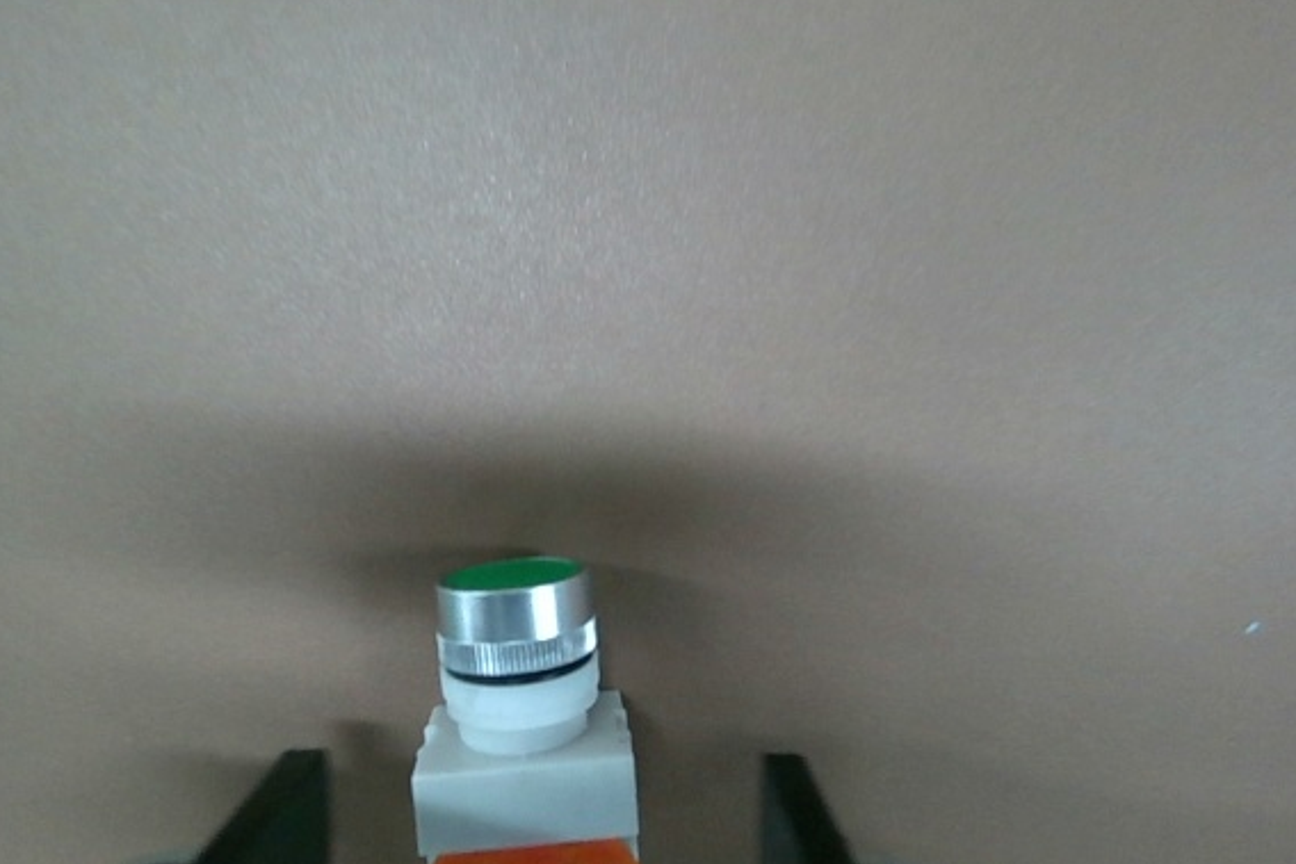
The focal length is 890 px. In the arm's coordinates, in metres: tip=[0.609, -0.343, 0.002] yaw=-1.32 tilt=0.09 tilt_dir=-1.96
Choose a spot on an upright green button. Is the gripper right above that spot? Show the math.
Upright green button: pixel (521, 748)
Spot straight below the gripper: (544, 786)
Error right in the image ≈ -0.003 m
Error up in the image ≈ 0.015 m
Image right, in the arm's axes = (cos(yaw), sin(yaw)) = (cos(-1.32), sin(-1.32)) = (0.248, -0.969)
Image up, in the arm's axes = (-sin(yaw), cos(yaw)) = (0.969, 0.248)
Move = error right · image right + error up · image up = -0.003 · (0.248, -0.969) + 0.015 · (0.969, 0.248) = (0.014, 0.007) m
Target = tip + move = (0.609, -0.343) + (0.014, 0.007) = (0.623, -0.336) m
Distance to move = √(0.014² + 0.007²) = 0.016 m
Lined up (within 0.02 m)? 0.016 < 0.02, so yes
